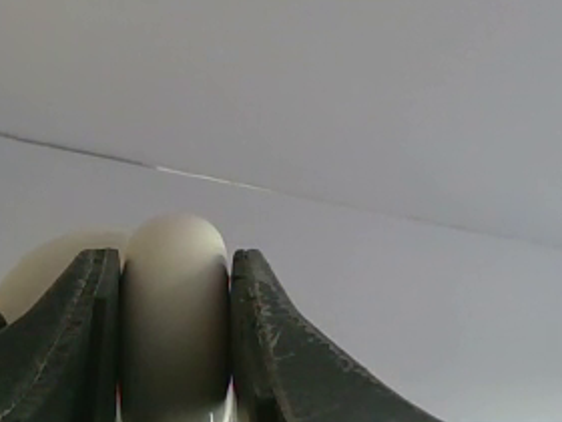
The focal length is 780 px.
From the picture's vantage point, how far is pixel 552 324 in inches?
35.93

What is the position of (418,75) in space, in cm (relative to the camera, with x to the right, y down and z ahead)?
(11.7, -11.7, 67.5)

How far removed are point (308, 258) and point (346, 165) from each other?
116 mm

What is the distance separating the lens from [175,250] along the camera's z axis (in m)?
0.139

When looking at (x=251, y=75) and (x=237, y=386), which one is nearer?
(x=237, y=386)

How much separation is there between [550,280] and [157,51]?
53.7 centimetres

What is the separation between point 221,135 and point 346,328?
24.3 cm

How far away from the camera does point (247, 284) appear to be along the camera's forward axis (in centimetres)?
12.2

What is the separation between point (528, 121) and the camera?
2.361 ft

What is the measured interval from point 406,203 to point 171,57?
0.338m

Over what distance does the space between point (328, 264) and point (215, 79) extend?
267mm

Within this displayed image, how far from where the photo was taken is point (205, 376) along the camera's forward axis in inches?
5.25

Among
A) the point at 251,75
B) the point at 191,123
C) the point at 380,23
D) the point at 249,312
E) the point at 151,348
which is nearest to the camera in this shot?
the point at 249,312

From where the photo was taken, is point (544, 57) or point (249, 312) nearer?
point (249, 312)

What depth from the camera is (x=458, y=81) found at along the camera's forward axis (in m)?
0.676

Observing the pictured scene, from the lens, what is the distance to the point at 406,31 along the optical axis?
2.044 feet

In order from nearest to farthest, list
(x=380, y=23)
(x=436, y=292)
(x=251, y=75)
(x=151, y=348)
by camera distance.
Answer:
(x=151, y=348), (x=380, y=23), (x=251, y=75), (x=436, y=292)

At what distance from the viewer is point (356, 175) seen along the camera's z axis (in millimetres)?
842

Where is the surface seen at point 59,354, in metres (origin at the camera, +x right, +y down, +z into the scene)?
(-0.026, 0.017, 0.092)

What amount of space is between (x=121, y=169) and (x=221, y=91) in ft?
0.640

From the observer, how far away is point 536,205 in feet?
2.825

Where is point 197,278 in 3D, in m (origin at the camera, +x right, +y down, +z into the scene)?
(-0.015, 0.011, 0.137)
